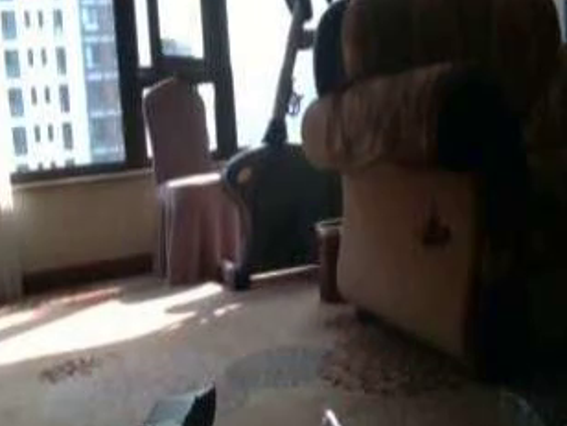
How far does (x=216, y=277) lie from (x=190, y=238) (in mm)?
210

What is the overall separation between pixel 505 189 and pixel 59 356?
164.6cm

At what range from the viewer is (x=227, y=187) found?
311.7 cm

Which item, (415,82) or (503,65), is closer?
(415,82)

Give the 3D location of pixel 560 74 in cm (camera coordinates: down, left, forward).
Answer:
(-38.7, -103.5, 215.8)

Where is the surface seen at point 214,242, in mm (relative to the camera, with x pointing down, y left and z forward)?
(120, 371, 3331)

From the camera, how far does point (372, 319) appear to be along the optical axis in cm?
227.5

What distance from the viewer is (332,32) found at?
88.48 inches

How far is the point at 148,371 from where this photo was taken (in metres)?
2.019

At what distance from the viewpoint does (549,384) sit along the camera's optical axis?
154.9 centimetres

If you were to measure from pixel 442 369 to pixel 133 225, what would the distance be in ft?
7.937

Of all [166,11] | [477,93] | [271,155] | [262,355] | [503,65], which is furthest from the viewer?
[166,11]

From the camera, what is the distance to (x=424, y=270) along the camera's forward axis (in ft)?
5.813

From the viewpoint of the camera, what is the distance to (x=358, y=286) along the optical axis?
2176mm

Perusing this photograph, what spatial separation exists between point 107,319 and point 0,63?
154.1cm

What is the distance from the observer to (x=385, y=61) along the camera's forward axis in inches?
83.62

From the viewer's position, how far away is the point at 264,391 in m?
1.742

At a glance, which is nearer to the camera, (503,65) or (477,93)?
(477,93)

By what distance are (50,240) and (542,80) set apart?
271.8 cm

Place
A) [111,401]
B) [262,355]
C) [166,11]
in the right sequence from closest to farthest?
[111,401], [262,355], [166,11]

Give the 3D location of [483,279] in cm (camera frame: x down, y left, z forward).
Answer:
(13.2, -53.4, 156.4)

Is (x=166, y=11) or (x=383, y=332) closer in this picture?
(x=383, y=332)

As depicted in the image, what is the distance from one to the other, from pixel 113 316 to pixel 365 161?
1507mm
